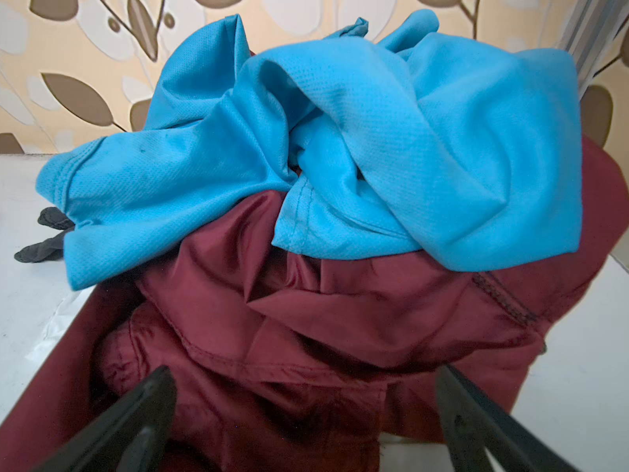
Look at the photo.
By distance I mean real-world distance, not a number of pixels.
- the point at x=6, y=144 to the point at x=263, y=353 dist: 755mm
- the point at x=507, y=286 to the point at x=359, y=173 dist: 82mm
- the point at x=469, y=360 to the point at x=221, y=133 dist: 167mm
